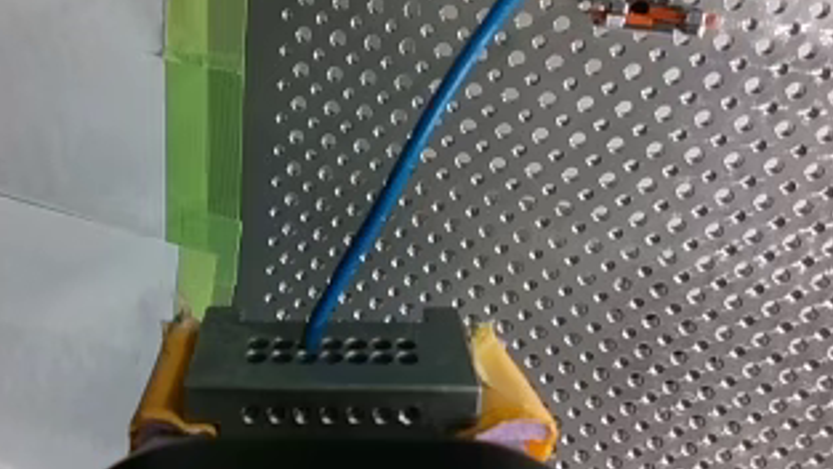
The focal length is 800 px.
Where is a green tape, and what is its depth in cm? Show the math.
Position in the image: (211, 249)
Edges: (167, 103), (241, 105)
Size in the image = sqrt((241 - 167)^2 + (105 - 103)^2) = 74 px
Actual size: about 4.7 cm
Depth = focal length * actual size / size in the image = 800 * 4.7 / 74 = 50.8 cm
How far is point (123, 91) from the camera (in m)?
0.498
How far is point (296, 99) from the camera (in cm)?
47.3
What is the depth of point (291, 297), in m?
0.520
